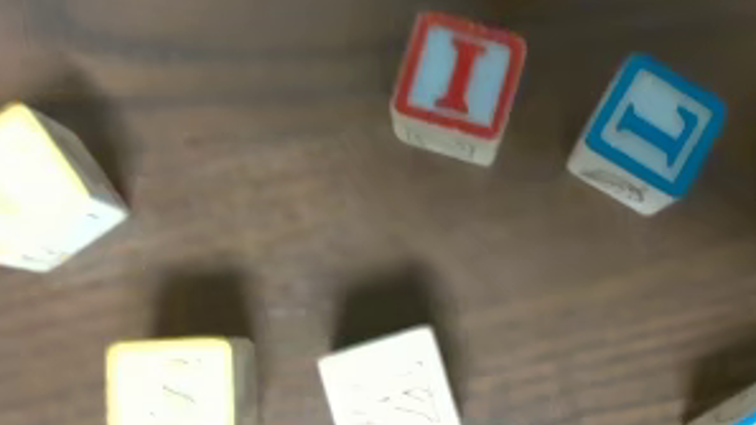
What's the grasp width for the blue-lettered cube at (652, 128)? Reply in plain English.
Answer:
Approximately 3.1 cm.
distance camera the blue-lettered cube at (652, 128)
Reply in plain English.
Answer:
About 21.9 cm from the camera.
